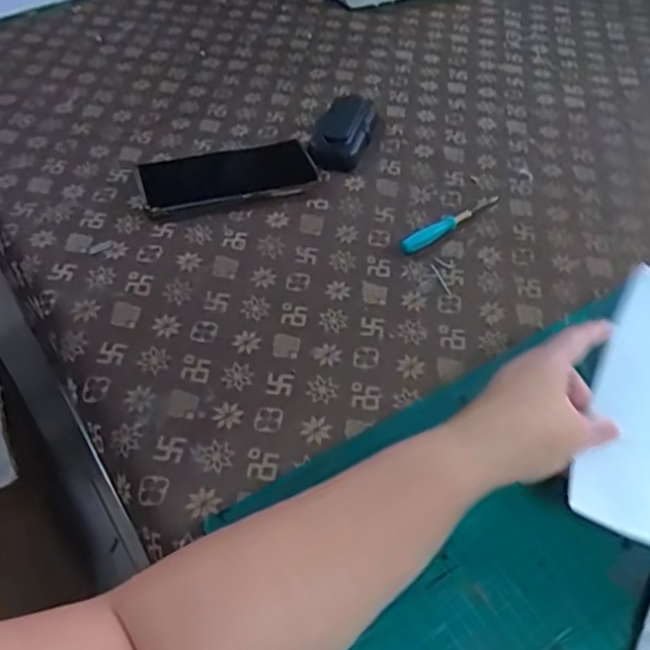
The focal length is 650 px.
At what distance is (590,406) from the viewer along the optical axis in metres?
0.41

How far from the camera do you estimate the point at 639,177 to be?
653mm

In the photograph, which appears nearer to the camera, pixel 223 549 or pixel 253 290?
pixel 223 549

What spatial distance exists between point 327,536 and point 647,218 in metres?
0.46

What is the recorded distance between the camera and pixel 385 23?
84.9 cm

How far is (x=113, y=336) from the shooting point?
1.606 feet

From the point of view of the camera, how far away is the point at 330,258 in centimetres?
56.1

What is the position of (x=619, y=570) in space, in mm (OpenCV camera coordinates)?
(181, 151, 402)

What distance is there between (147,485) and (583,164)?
52.3 cm

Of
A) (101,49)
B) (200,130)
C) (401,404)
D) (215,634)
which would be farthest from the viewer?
(101,49)

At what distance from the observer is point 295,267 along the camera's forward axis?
552 mm

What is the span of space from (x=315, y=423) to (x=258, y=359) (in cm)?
7.0

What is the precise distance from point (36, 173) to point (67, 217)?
0.08 meters

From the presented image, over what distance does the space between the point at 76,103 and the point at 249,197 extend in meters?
0.26

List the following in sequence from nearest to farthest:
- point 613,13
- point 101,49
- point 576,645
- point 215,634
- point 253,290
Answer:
point 215,634
point 576,645
point 253,290
point 101,49
point 613,13

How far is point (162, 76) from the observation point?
754mm

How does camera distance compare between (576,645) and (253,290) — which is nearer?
(576,645)

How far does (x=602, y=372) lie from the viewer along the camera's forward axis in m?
0.43

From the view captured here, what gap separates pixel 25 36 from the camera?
0.81m

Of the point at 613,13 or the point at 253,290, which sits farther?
the point at 613,13

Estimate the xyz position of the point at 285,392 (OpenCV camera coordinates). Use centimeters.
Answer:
(-2.9, 5.0, 47.4)

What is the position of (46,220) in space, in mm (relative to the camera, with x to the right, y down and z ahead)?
(-249, -93, 569)

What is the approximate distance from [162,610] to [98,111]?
1.819 feet
